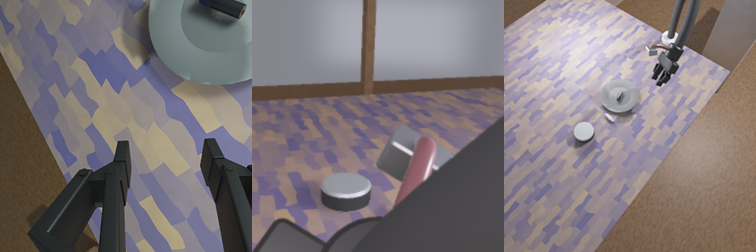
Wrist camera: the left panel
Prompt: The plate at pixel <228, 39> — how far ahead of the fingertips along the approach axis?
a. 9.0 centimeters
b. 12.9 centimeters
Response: b. 12.9 centimeters

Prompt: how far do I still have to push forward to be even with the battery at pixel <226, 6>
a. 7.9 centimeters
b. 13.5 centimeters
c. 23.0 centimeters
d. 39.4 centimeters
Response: b. 13.5 centimeters

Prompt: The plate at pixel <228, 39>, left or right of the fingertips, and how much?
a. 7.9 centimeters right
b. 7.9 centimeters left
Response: a. 7.9 centimeters right

